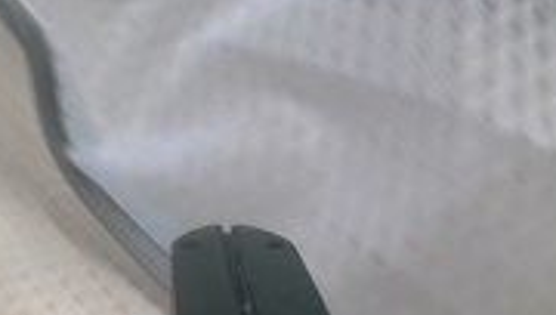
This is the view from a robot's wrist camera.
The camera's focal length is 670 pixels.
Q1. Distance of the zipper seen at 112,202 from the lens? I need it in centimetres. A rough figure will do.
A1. Depth: 18 cm.

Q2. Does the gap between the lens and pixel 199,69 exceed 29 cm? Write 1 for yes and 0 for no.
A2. 0

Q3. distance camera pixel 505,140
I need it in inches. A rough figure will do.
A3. Somewhere near 7 in.

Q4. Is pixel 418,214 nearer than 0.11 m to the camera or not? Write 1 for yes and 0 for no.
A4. 0

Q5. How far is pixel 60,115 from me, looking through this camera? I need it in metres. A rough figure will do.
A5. Maybe 0.21 m.

